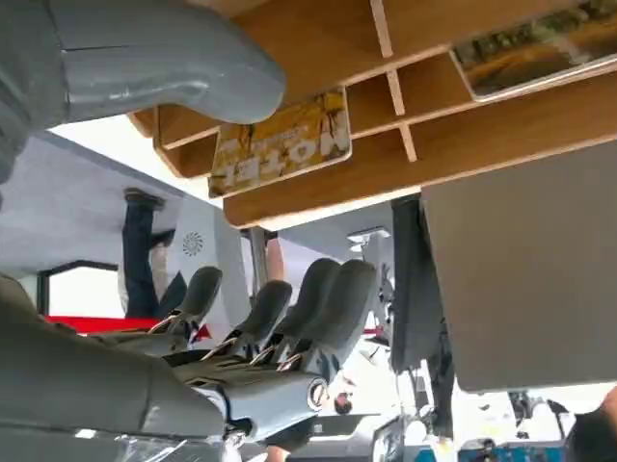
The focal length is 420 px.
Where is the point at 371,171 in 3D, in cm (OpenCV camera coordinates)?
(2.8, -2.7, 19.0)

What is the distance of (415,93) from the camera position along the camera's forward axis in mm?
164

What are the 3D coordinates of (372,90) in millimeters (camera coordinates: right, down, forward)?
(26, -57, 170)

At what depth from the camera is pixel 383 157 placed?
19.1 cm

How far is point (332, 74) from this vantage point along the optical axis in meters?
0.149

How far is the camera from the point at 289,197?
0.196 metres

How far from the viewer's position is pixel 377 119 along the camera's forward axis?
16.6 centimetres

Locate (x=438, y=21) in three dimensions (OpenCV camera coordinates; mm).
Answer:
(42, -68, 137)

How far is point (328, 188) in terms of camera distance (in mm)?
193

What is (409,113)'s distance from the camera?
162 mm

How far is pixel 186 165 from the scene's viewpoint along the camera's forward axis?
18.6 cm

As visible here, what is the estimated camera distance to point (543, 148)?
0.171 m
